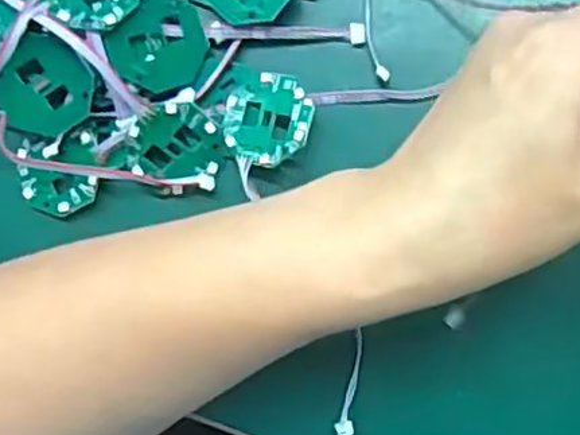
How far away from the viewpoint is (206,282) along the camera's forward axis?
23.5 cm

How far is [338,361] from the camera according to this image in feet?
0.948

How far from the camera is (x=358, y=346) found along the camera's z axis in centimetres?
28.9

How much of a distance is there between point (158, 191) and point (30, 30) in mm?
71

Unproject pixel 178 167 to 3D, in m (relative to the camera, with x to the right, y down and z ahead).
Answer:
(-0.041, -0.018, 0.299)

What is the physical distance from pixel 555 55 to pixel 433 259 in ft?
0.207

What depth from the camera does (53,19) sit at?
0.279 meters

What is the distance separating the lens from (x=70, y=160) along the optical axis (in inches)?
11.91

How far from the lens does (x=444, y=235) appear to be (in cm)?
21.0

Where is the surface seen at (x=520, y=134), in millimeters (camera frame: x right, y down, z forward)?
(61, -22, 203)

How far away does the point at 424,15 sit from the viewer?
0.293 m

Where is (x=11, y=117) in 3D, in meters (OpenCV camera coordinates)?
(-0.100, -0.036, 0.296)

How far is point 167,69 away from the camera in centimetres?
29.7

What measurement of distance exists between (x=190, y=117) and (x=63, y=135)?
0.155 feet

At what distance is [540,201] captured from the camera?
0.206 m
